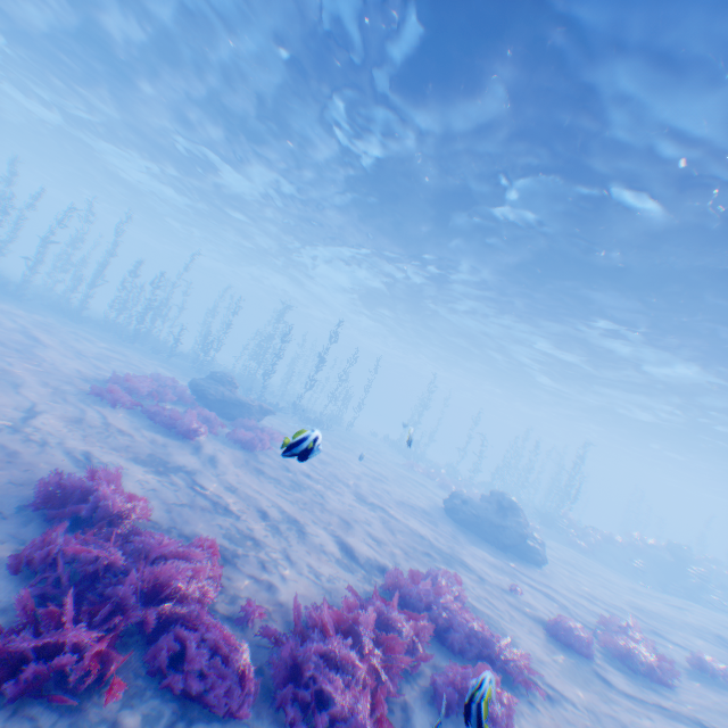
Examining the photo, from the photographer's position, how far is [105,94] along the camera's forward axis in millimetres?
20266

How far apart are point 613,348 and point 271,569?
23.7 metres

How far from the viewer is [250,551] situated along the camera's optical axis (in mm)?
6953

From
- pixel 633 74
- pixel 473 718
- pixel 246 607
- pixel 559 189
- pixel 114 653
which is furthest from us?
pixel 559 189

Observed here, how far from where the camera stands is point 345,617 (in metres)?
5.38

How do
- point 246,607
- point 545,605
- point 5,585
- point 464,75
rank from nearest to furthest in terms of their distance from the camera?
point 5,585 → point 246,607 → point 464,75 → point 545,605

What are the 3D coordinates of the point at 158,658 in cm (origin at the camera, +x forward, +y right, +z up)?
(392, -221, -317)

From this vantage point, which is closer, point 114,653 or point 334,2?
point 114,653

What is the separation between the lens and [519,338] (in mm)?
28188

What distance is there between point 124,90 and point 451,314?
24675 millimetres

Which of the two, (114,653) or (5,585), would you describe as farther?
(5,585)

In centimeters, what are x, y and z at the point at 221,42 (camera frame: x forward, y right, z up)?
(1279, -502, 1129)

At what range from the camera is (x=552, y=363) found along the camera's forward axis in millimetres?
30438

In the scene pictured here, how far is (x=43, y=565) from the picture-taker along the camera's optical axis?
4312 millimetres

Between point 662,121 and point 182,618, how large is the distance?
13.8 meters

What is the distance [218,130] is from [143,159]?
13.2 metres

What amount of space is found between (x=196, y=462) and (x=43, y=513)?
15.2 feet

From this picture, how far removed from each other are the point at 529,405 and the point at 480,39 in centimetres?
5187

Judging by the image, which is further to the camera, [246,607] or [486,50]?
[486,50]

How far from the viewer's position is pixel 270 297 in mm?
65938

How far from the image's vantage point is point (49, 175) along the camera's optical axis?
4909 centimetres

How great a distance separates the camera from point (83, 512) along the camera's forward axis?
534 cm

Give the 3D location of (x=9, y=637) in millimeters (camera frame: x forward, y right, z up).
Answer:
(3178, -3093, -2388)
